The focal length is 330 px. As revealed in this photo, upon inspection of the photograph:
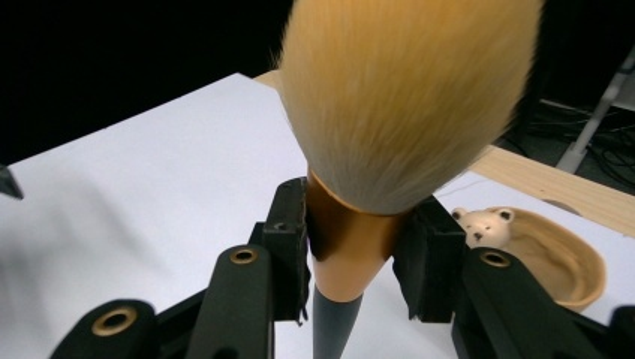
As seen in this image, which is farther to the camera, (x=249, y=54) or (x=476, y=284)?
(x=249, y=54)

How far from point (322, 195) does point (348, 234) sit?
0.012 m

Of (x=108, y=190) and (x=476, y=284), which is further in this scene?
(x=108, y=190)

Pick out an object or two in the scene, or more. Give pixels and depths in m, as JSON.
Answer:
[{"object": "tan pot", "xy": [559, 262], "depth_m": 0.218}, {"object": "brush", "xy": [405, 97], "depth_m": 0.050}]

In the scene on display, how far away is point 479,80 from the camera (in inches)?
1.87

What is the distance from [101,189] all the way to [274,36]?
895 mm

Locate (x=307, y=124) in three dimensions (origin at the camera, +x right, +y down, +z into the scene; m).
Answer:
(-0.002, -0.010, 0.063)

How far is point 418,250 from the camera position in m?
0.077

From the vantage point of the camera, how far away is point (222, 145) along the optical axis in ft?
1.446

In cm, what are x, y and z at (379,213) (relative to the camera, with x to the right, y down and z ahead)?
(1.4, 0.8, 7.4)

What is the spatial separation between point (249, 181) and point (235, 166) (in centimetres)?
3.6

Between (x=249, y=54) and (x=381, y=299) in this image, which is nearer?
(x=381, y=299)

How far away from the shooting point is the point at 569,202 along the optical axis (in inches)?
13.55

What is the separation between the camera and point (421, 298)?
0.251 ft

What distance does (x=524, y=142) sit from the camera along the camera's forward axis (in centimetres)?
149.1

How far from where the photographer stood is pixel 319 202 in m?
0.081

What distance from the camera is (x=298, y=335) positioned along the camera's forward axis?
24.5cm

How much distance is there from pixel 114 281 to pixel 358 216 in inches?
11.82
